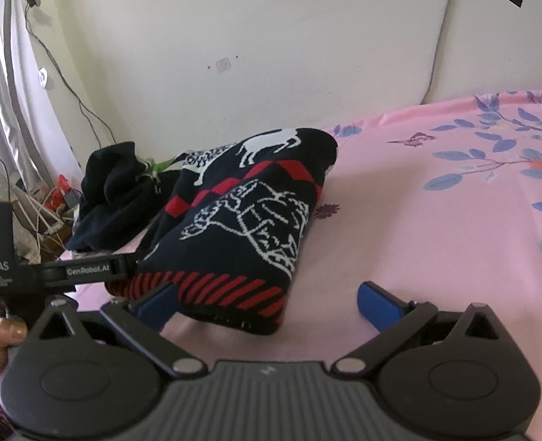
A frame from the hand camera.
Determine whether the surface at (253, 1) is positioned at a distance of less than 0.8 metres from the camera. Yes
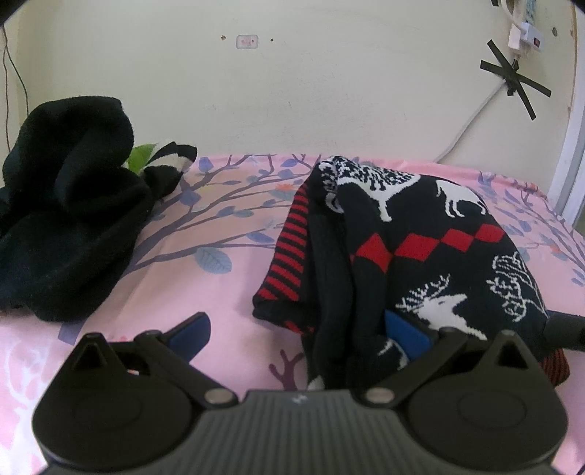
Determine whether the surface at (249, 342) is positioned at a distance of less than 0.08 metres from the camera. No
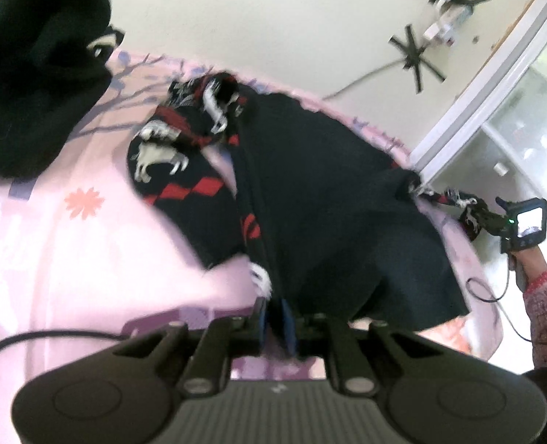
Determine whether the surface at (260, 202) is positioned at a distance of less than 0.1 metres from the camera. No
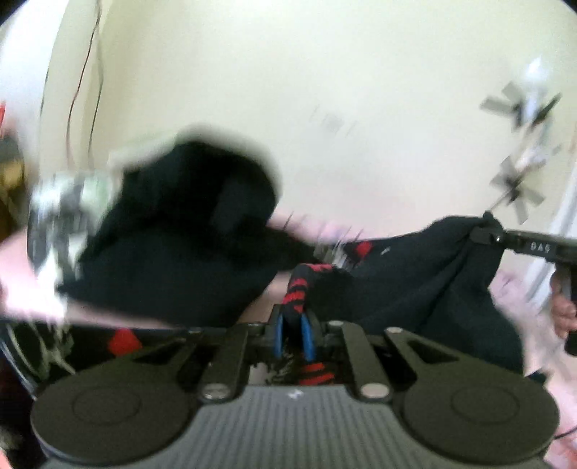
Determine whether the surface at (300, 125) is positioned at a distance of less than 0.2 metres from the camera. No
